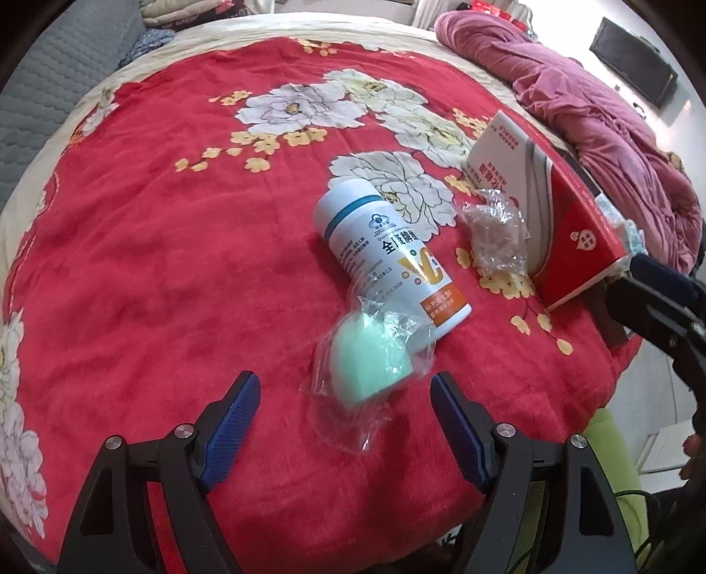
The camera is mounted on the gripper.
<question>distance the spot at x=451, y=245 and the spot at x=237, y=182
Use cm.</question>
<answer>18.2 centimetres</answer>
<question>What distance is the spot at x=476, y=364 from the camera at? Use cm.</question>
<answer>15.8 centimetres</answer>
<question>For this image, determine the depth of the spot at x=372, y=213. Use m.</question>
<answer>0.151 metres</answer>
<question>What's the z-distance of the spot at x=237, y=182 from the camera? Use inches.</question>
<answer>7.8 inches</answer>
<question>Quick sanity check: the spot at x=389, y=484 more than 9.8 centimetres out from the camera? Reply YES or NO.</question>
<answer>YES</answer>
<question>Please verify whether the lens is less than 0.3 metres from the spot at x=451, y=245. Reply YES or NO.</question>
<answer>YES</answer>
